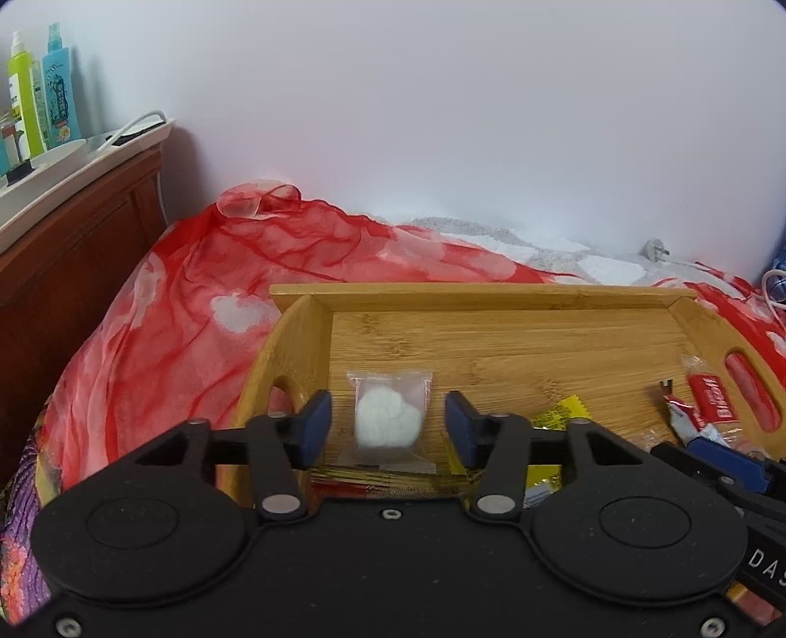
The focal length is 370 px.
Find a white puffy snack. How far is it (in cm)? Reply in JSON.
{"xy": [386, 421], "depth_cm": 16.5}
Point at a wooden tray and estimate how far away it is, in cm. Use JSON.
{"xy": [519, 348], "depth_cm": 22.8}
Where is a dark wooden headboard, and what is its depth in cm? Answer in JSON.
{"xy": [97, 255], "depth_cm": 26.8}
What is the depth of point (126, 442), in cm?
16.4
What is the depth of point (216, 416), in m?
0.182
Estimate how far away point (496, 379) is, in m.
0.207
